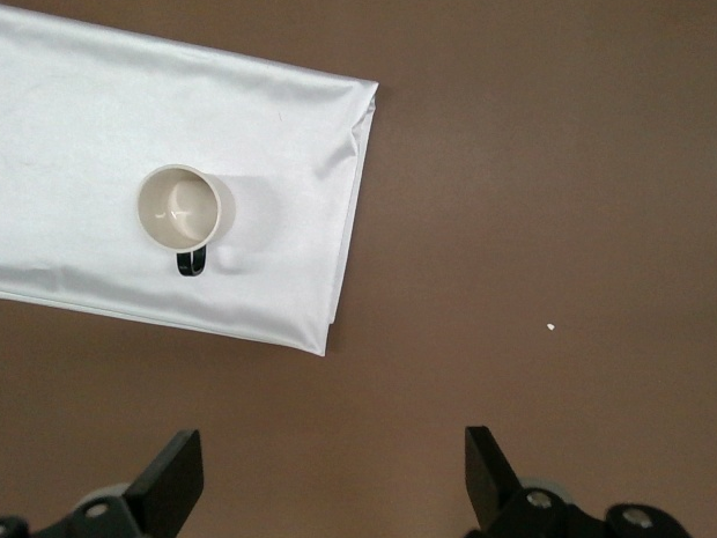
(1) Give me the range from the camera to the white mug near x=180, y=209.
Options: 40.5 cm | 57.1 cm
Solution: 57.1 cm
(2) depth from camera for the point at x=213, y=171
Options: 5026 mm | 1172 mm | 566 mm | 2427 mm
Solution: 566 mm
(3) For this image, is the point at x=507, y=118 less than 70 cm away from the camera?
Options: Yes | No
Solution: Yes
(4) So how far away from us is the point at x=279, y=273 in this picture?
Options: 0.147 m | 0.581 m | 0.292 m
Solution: 0.581 m
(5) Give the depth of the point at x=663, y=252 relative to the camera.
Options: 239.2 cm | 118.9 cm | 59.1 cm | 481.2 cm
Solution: 59.1 cm
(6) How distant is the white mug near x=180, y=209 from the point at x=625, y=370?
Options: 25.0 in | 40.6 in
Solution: 25.0 in
